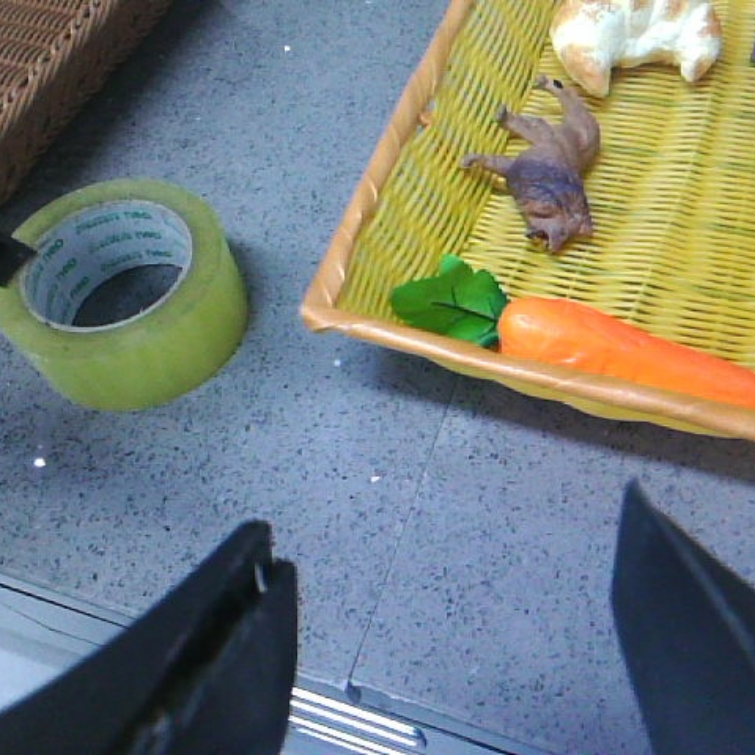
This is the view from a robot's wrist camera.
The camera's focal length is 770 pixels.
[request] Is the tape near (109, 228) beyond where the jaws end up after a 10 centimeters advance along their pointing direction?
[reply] Yep.
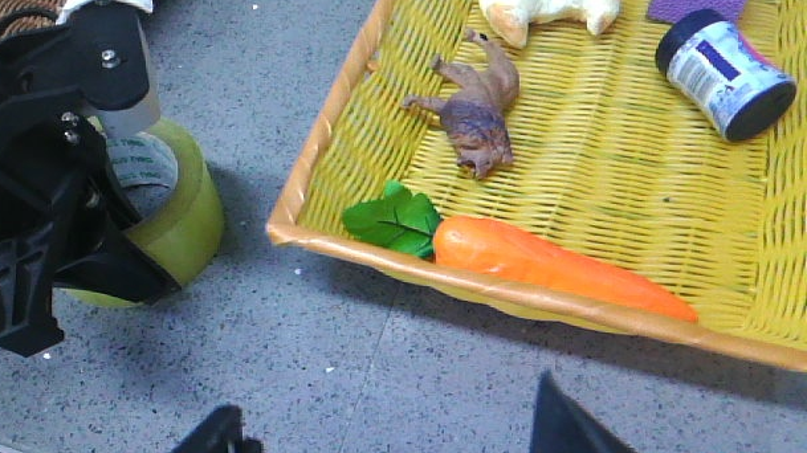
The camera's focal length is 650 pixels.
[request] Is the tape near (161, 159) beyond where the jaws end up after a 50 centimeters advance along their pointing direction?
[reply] Nope.
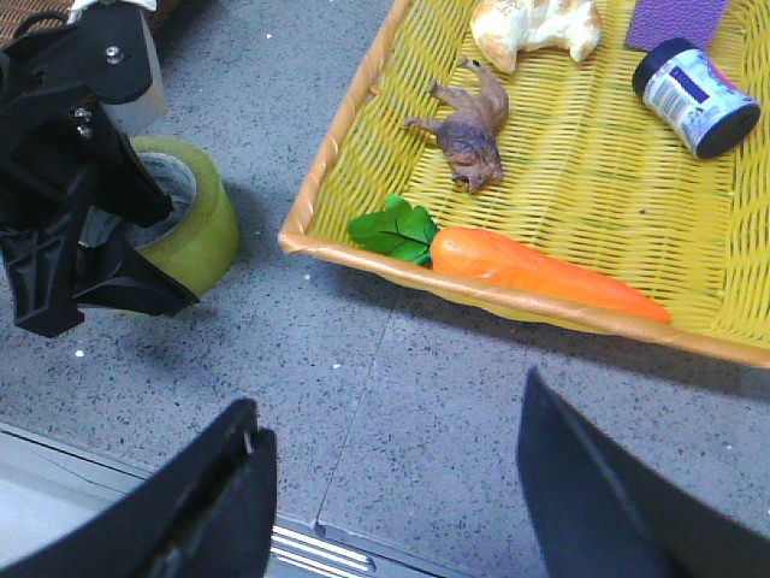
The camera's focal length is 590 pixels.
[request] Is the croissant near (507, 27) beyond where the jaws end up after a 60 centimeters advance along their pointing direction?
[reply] Nope.
